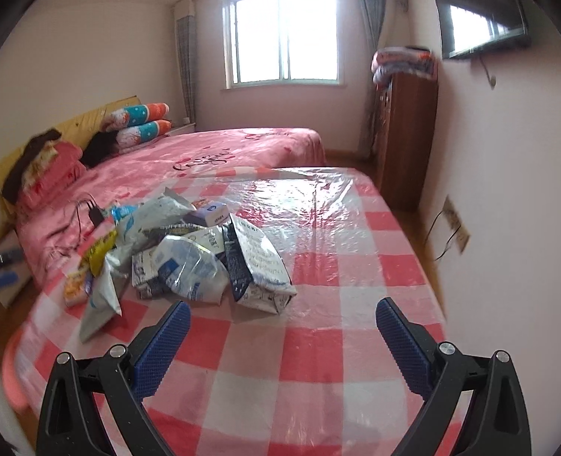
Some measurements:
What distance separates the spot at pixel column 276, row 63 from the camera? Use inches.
88.6 in
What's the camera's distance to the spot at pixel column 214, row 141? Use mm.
1394 mm
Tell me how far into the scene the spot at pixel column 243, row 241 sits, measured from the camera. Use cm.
23.4 cm
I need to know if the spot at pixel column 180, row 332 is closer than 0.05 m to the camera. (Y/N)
N
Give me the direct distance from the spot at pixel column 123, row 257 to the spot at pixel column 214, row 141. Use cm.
131.4 cm
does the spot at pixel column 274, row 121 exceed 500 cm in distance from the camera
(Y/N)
N
